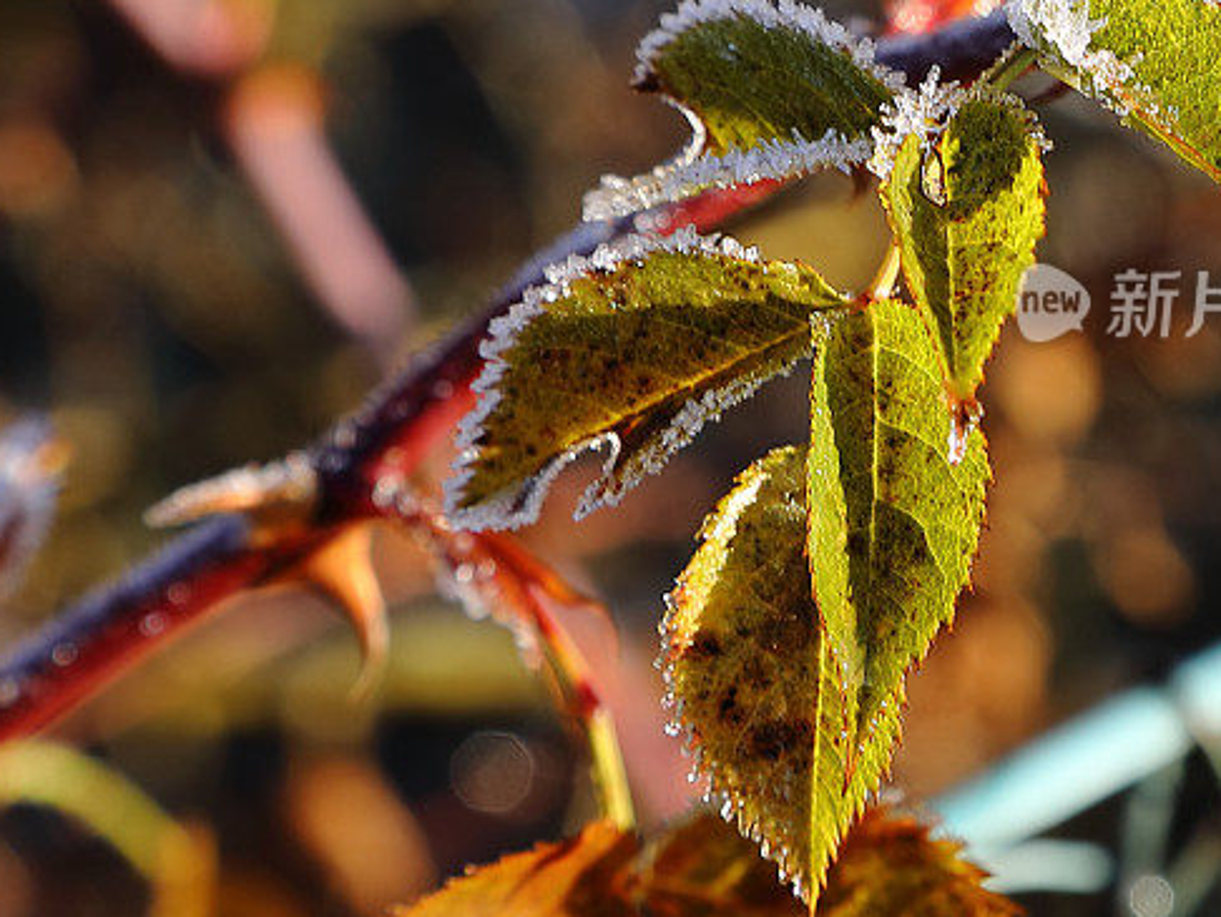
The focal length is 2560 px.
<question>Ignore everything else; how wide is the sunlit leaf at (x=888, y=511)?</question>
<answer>1.0 cm.</answer>
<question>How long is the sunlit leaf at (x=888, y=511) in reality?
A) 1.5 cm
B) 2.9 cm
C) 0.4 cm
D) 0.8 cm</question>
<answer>B)</answer>
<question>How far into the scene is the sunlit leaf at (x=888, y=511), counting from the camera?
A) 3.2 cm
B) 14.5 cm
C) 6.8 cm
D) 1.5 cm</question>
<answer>B)</answer>
